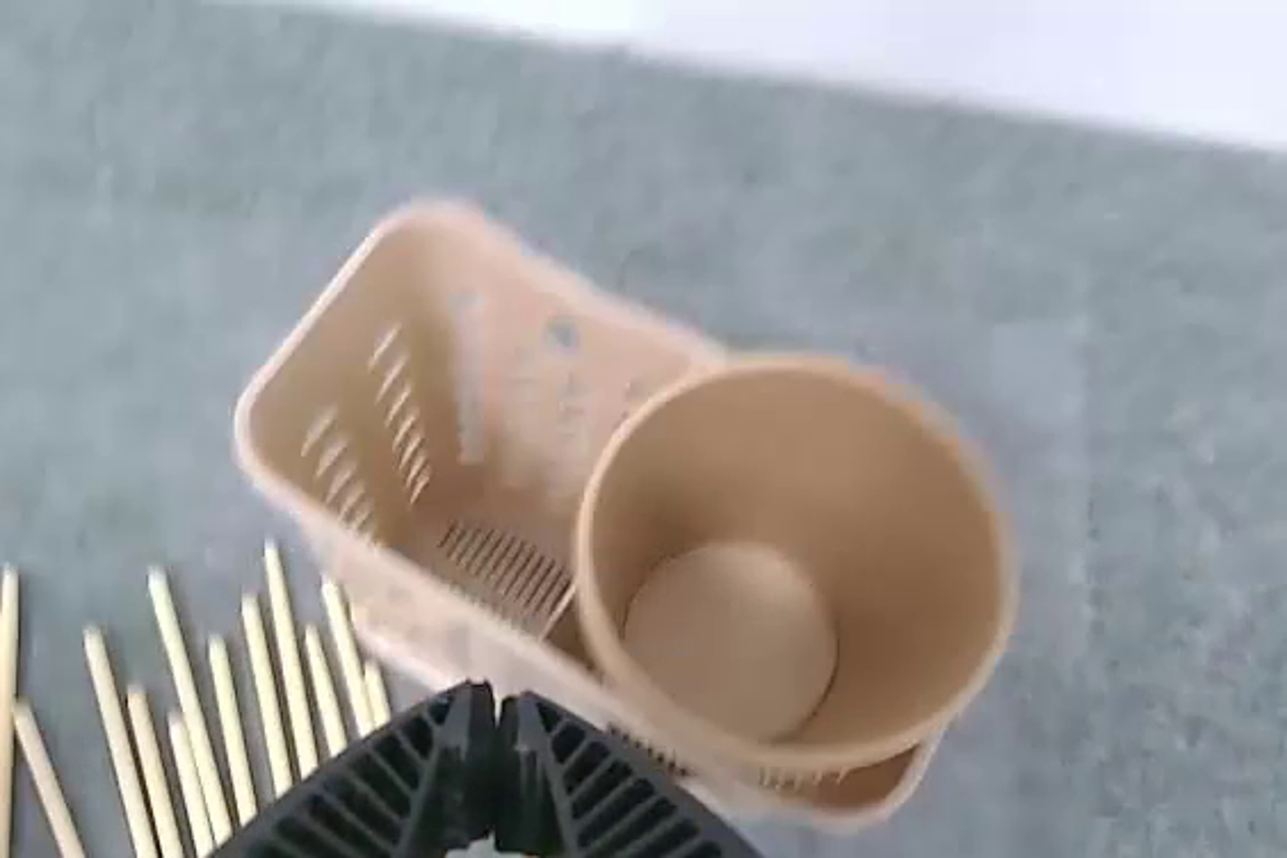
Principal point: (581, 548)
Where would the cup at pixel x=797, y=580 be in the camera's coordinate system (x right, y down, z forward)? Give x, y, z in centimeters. (5.3, 0.8, 25.2)
